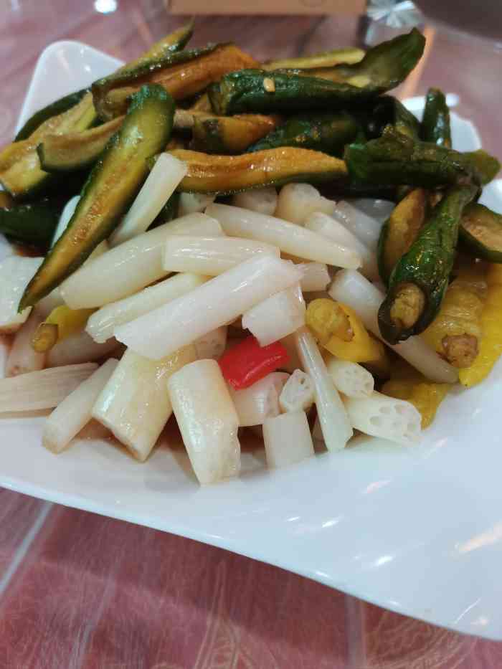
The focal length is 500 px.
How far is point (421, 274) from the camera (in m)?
0.228
